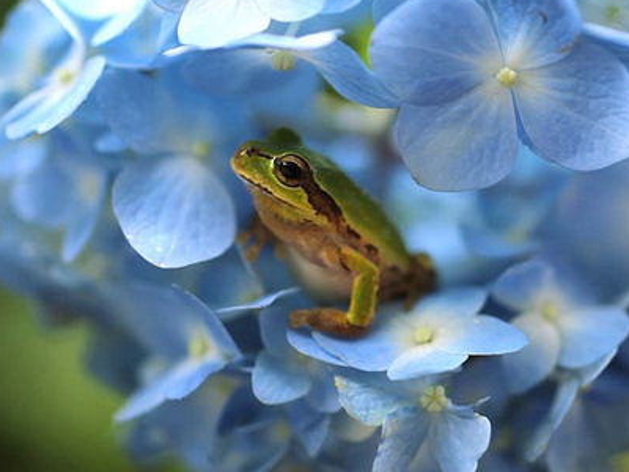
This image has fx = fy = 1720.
### Guess how far the frog @ column 327, row 235 is from the lens. Tell me briefly.
It's 201 mm away.

### depth of the blue hydrangea flower @ column 500, row 84
Tell me briefly.
About 186 mm.

### Could you estimate how far point column 437, row 120 is from the camera? Tell me briefly.
Somewhere near 187 mm.

